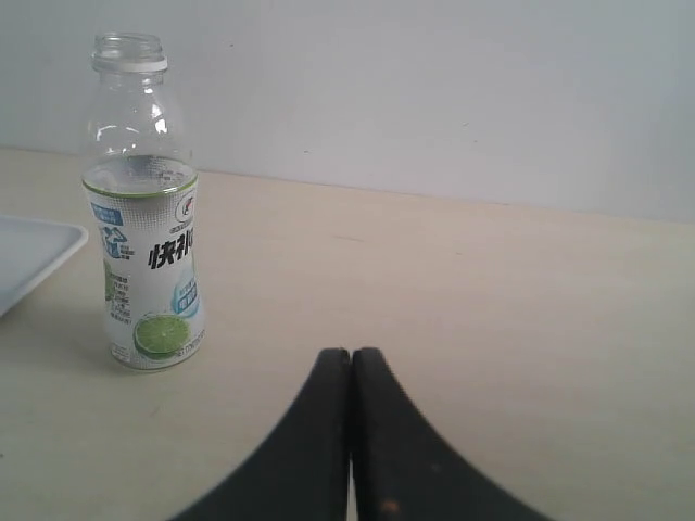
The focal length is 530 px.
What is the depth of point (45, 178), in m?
0.664
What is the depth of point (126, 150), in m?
0.314
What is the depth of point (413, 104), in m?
0.650
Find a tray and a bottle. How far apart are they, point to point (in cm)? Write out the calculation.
Tray: at (33, 255), depth: about 50.6 cm
Bottle: at (142, 217), depth: about 33.2 cm
Difference in the image plane: about 17.0 cm
Depth difference = 50.6 - 33.2 = 17.4 cm
Total distance = sqrt(difference in the image plane^2 + depth difference^2) = sqrt(17.0^2 + 17.4^2) = 24.3 cm
